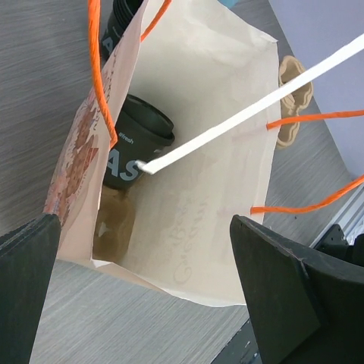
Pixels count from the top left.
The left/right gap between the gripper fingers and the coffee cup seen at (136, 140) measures 1.2cm to the left.
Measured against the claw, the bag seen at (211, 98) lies right.
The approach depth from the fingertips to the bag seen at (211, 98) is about 18.8cm.
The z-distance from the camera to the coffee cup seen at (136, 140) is 33.4cm.
